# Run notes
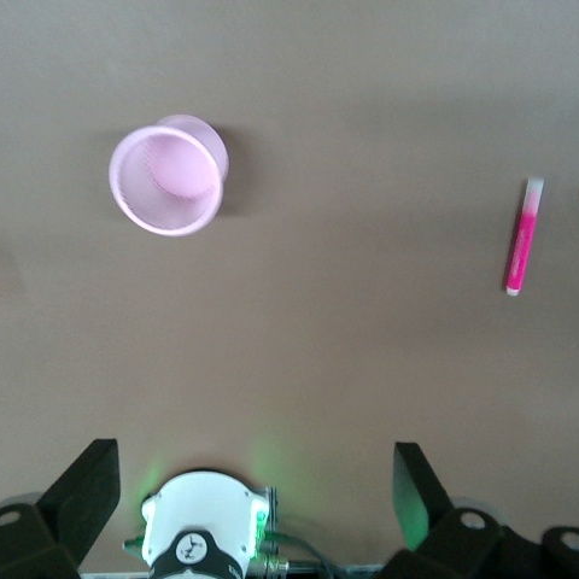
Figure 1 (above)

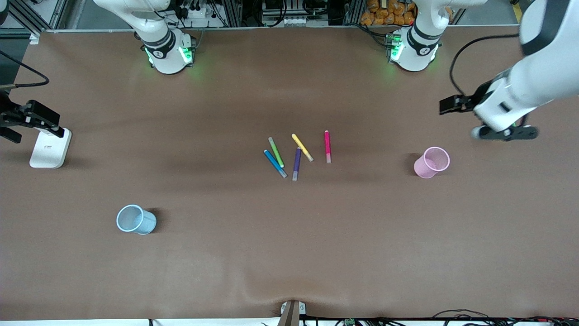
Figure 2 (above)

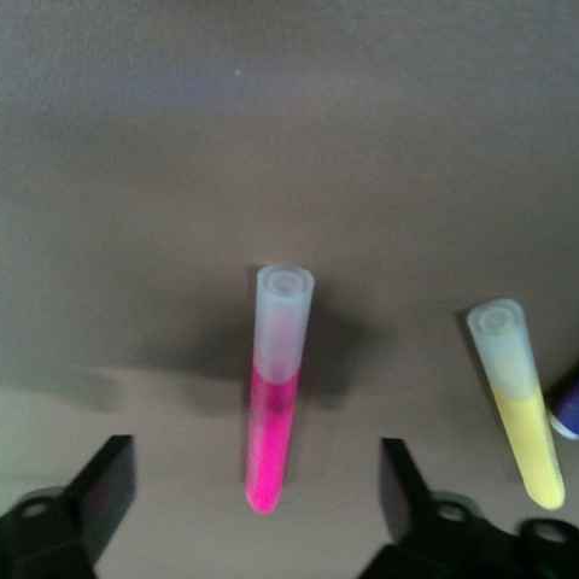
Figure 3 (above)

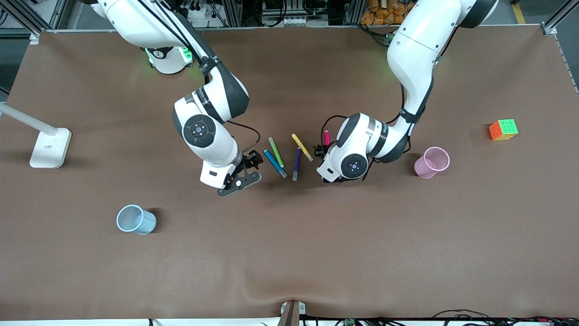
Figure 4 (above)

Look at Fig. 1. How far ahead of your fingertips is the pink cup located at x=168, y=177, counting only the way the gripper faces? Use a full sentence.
Ignoring sideways offset, the pink cup located at x=168, y=177 is ahead of the fingertips along the gripper's axis by 322 mm.
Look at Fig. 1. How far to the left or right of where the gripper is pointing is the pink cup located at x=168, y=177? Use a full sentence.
Centering the tool tip on the pink cup located at x=168, y=177 calls for a sideways translation of 109 mm left.
